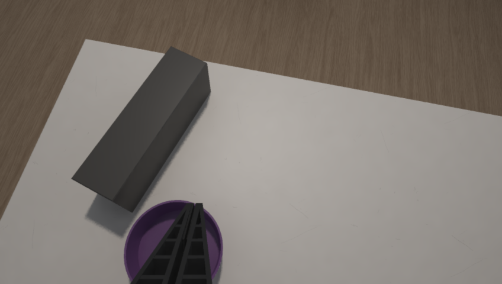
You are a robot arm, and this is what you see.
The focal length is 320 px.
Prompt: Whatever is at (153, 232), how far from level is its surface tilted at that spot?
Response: 0 degrees

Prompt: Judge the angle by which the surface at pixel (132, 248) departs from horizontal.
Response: 84 degrees

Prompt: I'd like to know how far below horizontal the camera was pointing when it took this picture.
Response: 68 degrees

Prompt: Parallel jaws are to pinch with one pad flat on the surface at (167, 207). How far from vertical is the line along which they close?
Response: 85 degrees

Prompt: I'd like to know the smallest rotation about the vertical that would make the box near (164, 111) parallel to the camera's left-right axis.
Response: 63 degrees

